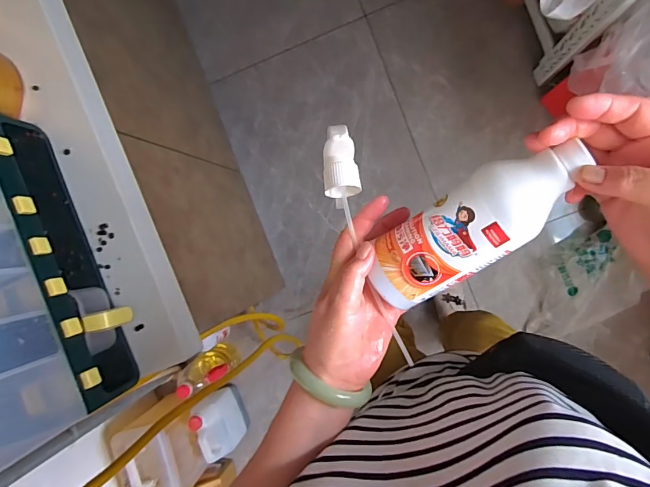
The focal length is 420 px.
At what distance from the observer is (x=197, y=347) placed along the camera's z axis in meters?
0.627

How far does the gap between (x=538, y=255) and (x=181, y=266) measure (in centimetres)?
107.9

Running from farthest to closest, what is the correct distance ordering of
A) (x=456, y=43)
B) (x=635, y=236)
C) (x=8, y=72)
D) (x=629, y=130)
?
1. (x=456, y=43)
2. (x=8, y=72)
3. (x=635, y=236)
4. (x=629, y=130)

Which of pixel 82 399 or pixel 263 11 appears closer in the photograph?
pixel 82 399

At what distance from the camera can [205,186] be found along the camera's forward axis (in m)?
0.966

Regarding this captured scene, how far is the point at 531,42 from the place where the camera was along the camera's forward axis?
1202mm

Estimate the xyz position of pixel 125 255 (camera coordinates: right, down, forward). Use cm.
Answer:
(-27.0, 1.7, 60.6)

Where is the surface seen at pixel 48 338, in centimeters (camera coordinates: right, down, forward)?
(-29.7, 10.3, 48.9)

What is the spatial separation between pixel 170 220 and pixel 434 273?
22.74 inches

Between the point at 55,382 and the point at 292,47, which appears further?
the point at 292,47

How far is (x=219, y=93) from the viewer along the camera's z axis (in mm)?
1360

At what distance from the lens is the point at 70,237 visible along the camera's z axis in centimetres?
60.3

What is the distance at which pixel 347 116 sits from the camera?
1339 mm

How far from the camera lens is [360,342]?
359 millimetres

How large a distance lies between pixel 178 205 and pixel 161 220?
8.3 cm

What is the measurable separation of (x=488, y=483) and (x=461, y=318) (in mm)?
731

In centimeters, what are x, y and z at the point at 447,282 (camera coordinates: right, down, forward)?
(9.9, 3.2, 33.5)

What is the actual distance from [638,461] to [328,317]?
8.78 inches

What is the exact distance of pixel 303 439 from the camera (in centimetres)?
34.2

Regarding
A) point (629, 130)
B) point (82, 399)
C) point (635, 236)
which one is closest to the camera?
point (629, 130)

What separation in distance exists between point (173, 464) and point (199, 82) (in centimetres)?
104.0

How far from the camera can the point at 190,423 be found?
1203mm

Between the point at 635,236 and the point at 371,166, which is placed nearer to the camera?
the point at 635,236
